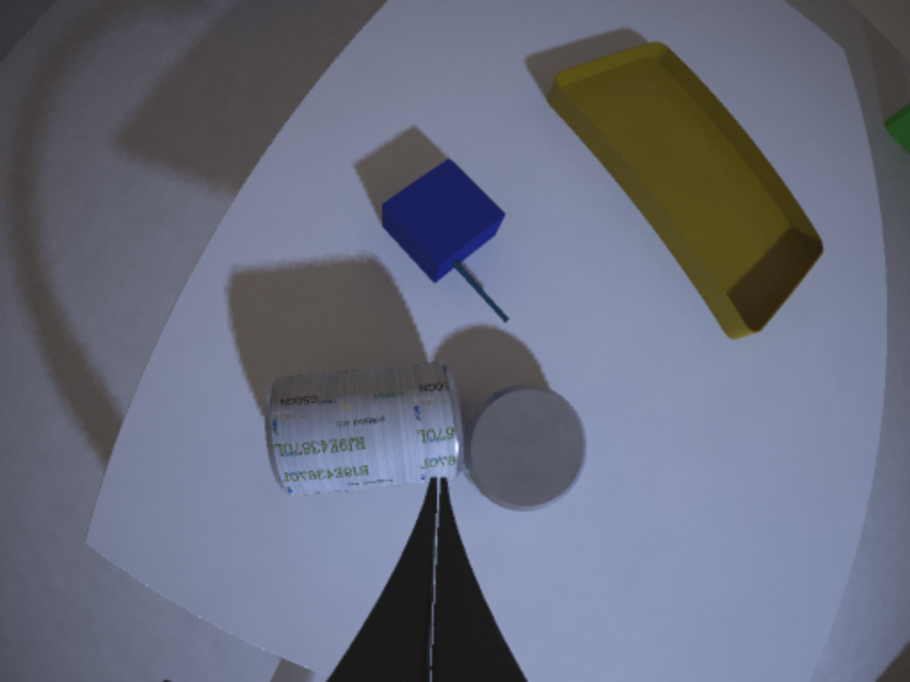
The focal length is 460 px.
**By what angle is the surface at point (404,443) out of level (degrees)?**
17

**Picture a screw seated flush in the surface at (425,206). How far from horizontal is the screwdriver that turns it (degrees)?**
90

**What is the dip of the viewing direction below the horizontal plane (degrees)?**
76

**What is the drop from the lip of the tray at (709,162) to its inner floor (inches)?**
1

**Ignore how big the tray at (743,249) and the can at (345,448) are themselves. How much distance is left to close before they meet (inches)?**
9

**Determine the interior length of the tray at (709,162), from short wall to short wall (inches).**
12

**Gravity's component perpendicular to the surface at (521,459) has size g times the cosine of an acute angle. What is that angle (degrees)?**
0

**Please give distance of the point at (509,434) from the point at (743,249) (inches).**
12

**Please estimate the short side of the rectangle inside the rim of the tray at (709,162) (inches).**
7

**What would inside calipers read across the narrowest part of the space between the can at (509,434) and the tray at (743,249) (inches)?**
7

